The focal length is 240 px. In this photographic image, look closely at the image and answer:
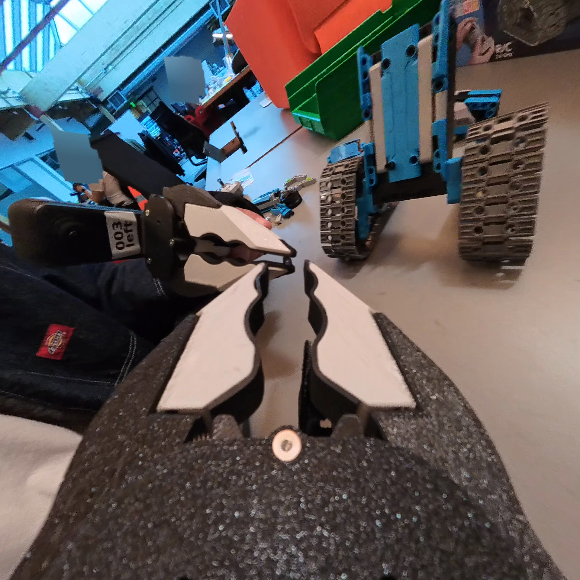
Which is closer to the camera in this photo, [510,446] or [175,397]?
[175,397]

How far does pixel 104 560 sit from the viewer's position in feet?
0.124

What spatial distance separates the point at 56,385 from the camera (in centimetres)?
24.4

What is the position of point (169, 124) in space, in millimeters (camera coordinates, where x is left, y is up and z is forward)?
(1302, 1795, 2631)

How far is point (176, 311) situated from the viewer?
1.233 ft

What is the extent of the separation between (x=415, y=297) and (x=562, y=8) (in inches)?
14.87

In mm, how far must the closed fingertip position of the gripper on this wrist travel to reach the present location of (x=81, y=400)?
267

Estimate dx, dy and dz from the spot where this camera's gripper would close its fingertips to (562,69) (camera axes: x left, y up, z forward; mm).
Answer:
(-307, 232, 121)

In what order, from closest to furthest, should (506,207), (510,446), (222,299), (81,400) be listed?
1. (222,299)
2. (510,446)
3. (506,207)
4. (81,400)

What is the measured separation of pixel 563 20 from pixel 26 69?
317.65 inches

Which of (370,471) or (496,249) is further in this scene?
(496,249)

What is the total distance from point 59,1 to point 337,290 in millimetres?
7447

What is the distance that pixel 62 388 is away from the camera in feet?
0.804

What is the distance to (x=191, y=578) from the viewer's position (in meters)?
0.037

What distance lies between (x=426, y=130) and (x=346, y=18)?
59.5 centimetres

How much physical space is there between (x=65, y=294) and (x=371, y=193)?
37.1 centimetres

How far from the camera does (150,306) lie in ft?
1.180

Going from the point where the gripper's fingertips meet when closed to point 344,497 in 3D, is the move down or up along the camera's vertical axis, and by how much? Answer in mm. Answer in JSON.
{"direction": "down", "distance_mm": 53}

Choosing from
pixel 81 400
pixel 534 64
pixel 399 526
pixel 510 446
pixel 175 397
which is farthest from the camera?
pixel 534 64

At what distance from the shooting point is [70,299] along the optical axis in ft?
0.992

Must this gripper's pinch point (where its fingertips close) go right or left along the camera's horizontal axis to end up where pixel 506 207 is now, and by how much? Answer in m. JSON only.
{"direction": "right", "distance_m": 0.137}

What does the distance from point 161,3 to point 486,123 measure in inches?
282.96

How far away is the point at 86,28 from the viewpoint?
444.9 centimetres

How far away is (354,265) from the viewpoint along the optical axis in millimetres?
257

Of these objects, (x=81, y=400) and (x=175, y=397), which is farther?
(x=81, y=400)

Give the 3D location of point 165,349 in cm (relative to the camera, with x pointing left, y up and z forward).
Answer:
(4.1, -1.9, 7.9)

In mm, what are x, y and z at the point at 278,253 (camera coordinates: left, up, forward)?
(7, 24, 158)
